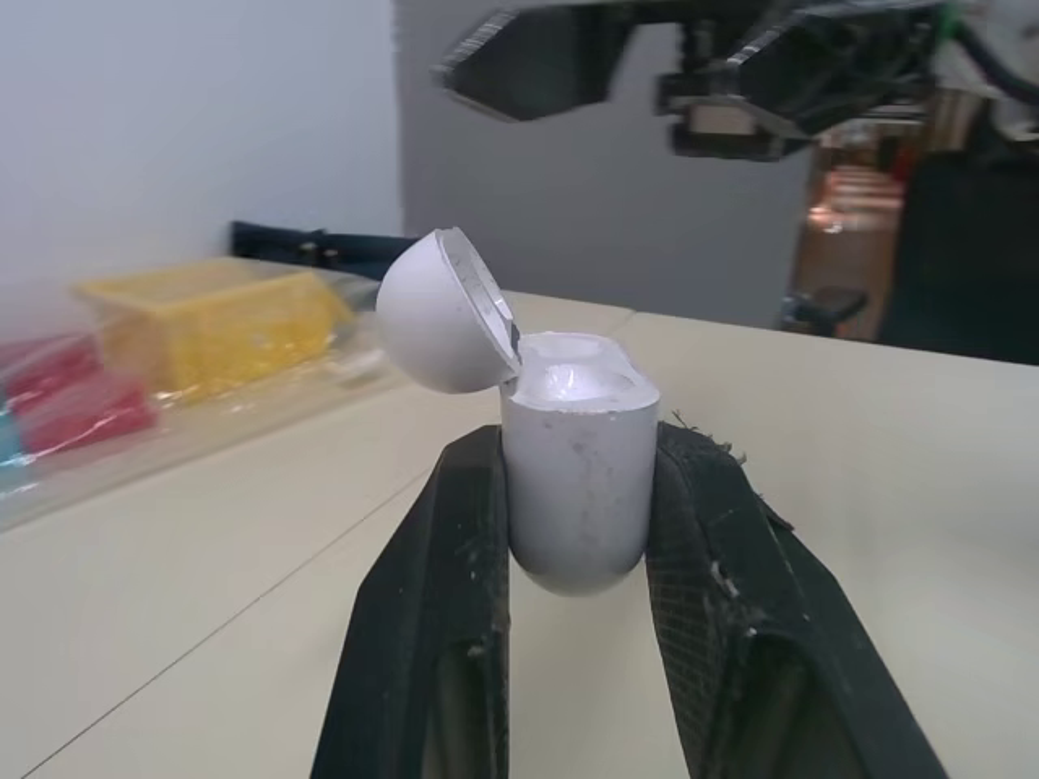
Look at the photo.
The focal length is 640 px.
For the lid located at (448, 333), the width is 1.8 cm.
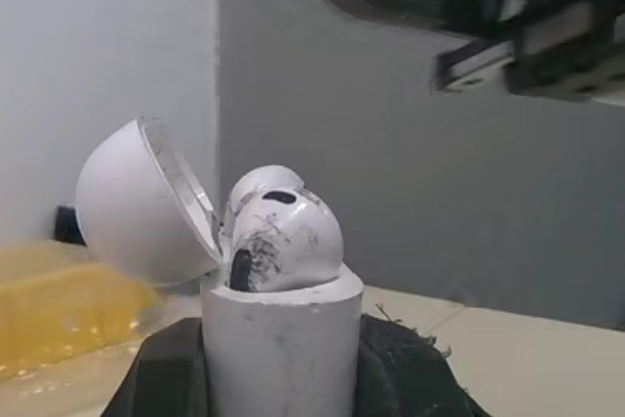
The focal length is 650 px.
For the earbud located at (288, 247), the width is 1.4 cm.
